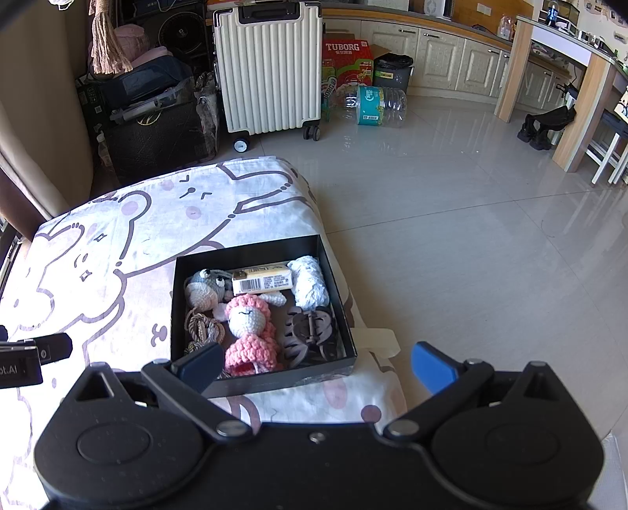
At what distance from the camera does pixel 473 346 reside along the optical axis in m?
0.547

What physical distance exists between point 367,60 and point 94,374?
56.62 inches

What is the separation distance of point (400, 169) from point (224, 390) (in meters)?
0.884

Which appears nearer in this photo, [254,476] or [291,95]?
[254,476]

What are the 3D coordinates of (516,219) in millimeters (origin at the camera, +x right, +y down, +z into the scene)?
(660, -172, 808)

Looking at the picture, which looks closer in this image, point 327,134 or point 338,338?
point 338,338

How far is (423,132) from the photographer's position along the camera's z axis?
1.128 m

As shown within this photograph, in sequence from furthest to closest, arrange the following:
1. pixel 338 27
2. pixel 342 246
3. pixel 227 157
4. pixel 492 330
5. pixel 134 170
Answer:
pixel 338 27 > pixel 227 157 > pixel 134 170 > pixel 342 246 > pixel 492 330

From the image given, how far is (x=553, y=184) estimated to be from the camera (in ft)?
3.264

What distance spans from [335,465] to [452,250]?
2.473 ft

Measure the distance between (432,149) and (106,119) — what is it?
1272mm

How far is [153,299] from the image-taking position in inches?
15.55

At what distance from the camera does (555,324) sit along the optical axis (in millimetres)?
571

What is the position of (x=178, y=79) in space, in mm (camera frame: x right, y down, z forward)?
(-491, -666, 762)

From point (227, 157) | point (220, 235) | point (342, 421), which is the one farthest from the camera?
point (227, 157)

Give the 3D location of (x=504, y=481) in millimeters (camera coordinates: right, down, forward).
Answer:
(32, 36, 32)

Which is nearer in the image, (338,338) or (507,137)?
(338,338)

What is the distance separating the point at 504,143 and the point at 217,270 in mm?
1492

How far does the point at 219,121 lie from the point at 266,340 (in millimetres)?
934

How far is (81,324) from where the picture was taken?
14.12 inches

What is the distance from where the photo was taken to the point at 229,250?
373mm

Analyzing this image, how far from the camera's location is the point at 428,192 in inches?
33.70

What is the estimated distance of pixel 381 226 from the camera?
75.5 cm
